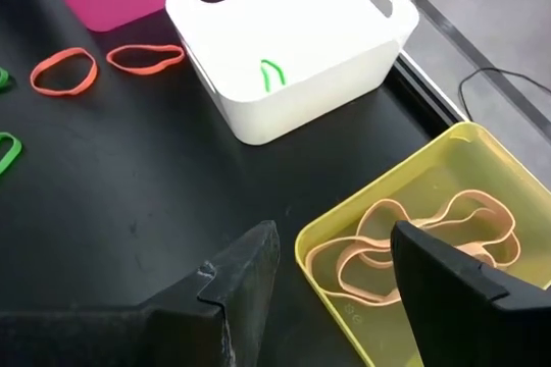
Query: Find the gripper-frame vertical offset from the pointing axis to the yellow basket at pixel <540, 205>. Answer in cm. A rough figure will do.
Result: Down: 5 cm.
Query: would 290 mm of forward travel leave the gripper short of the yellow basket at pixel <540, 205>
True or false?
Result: False.
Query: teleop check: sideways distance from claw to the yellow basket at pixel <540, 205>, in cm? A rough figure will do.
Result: Right: 17 cm.
